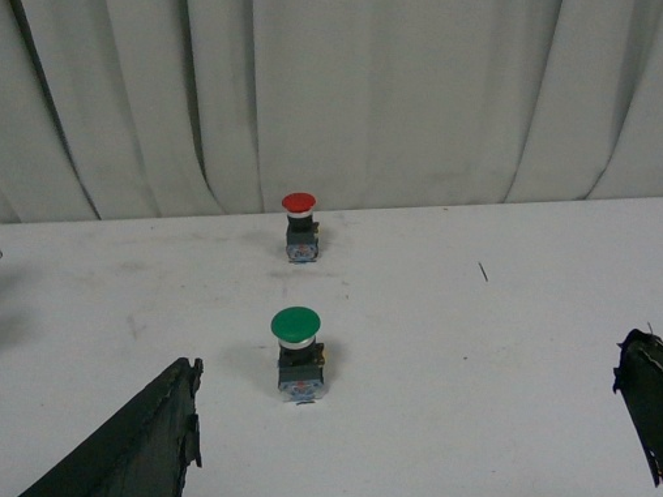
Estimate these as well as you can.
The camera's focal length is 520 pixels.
| gap fingertips the green-capped button at (x=296, y=325) (inches) | 12 |
